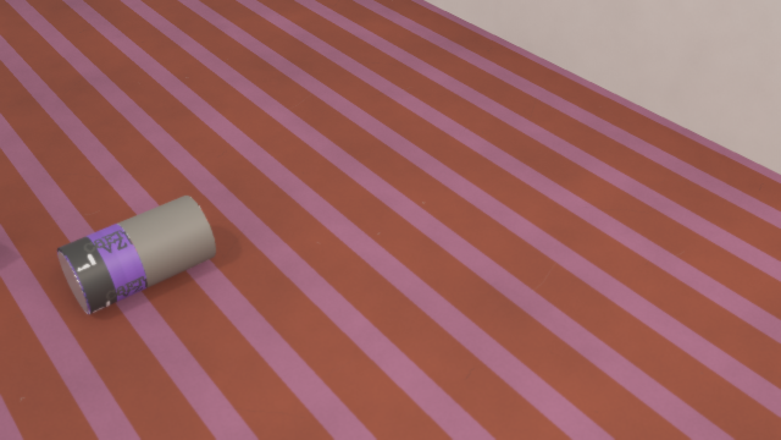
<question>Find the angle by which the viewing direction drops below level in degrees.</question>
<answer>38°.</answer>
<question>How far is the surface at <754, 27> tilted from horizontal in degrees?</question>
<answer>90°.</answer>
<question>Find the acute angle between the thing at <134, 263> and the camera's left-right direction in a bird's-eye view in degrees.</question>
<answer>38°.</answer>
